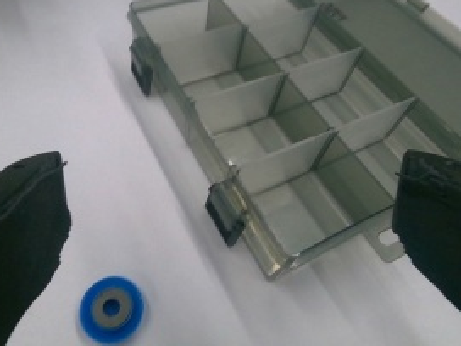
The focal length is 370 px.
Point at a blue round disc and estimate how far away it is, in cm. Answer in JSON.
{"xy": [112, 302], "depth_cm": 17.3}
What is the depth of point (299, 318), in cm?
18.1
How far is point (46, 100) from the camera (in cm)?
24.9
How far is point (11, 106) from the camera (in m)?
0.244
